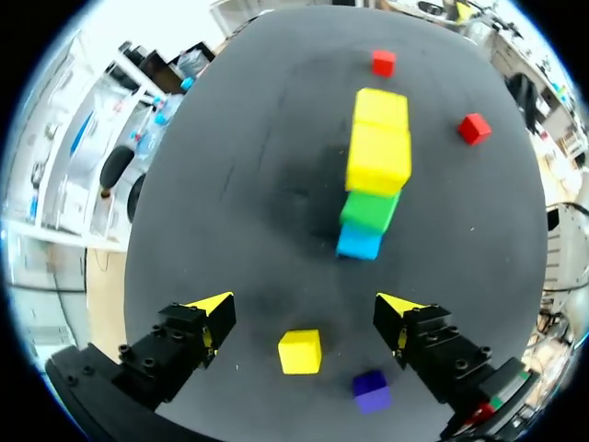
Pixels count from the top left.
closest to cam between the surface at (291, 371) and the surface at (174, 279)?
The surface at (291, 371).
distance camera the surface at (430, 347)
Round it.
0.05 meters.
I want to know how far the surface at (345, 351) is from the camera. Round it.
0.15 meters.
